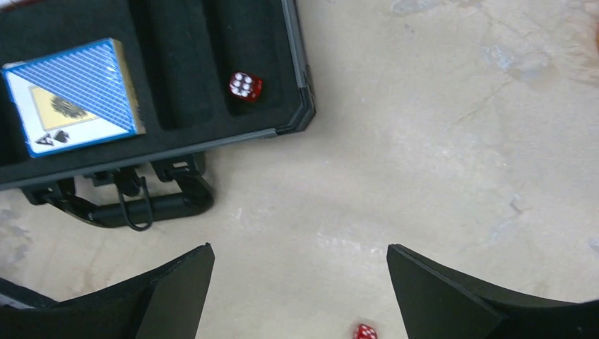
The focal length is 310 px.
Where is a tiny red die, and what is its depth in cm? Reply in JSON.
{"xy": [244, 84], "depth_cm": 21.0}
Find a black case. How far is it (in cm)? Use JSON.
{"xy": [194, 40], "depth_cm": 20.5}
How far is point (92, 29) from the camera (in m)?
0.212
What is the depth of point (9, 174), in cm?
24.3
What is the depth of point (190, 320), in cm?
11.4
